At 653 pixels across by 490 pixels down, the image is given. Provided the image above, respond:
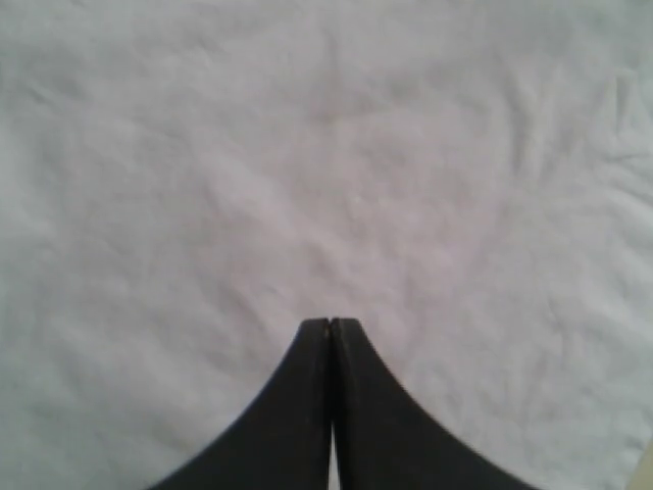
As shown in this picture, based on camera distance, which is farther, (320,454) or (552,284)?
(552,284)

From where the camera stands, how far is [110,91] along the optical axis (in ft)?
0.567

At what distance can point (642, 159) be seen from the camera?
0.224 meters

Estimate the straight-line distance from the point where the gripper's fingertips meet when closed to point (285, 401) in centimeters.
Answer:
4.0

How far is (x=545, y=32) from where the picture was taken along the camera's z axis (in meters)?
0.215

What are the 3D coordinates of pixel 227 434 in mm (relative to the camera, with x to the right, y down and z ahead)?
(-14, 30, 72)

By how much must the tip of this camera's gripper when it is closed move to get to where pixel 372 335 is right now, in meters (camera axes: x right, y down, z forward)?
(0.017, 0.012, 0.073)

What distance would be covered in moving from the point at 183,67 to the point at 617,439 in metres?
0.233

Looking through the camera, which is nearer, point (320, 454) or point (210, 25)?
point (320, 454)

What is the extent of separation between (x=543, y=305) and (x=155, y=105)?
17.1 centimetres

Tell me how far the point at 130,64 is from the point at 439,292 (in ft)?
0.464

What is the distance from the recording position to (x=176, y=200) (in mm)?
177

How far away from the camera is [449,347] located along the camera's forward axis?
0.657ft

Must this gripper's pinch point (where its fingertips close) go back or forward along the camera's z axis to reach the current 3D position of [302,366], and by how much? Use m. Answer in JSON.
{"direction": "back", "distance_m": 0.028}

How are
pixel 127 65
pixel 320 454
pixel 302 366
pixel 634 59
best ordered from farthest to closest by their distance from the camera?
1. pixel 634 59
2. pixel 127 65
3. pixel 302 366
4. pixel 320 454

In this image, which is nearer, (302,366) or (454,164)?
(302,366)

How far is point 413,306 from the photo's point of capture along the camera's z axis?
0.645 ft

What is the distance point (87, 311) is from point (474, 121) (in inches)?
6.36

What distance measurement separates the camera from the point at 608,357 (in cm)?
21.7

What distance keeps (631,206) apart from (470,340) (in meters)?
0.095

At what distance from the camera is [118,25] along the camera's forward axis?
6.86 inches

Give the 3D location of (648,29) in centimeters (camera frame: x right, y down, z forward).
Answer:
(14.5, -8.7, 22.7)

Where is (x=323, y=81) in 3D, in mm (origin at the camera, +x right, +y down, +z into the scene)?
(0, -54, 191)

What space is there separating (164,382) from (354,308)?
0.237 feet

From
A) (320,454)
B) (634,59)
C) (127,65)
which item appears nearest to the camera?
(320,454)

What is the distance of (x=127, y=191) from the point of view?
0.173m

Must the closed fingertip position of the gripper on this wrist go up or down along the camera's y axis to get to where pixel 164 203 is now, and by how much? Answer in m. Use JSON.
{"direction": "up", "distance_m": 0.038}
